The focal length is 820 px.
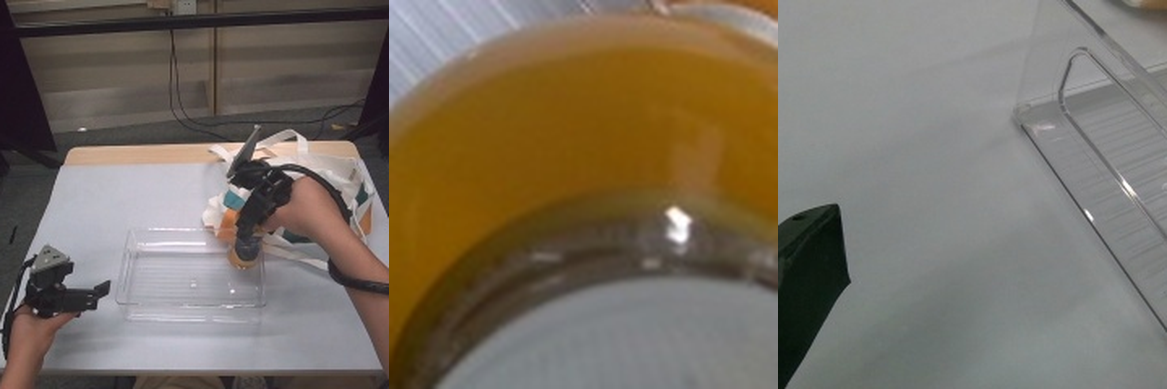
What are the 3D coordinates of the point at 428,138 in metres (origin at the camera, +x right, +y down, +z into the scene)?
(-0.015, -0.005, 0.078)

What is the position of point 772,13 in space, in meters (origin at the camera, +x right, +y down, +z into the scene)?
(0.033, -0.032, 0.151)

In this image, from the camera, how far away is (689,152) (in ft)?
0.253

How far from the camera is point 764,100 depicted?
8.0 cm

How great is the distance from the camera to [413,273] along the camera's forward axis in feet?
0.248

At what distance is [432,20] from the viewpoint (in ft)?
0.753

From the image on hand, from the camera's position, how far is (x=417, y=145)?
0.257 ft

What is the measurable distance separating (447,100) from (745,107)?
2.8cm

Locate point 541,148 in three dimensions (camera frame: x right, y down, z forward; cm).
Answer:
(-0.4, -0.4, 7.7)

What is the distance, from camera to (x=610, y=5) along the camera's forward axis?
22.7 cm

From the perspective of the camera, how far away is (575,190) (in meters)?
0.076

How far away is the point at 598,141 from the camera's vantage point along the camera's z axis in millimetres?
77

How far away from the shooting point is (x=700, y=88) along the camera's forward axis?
0.079 m
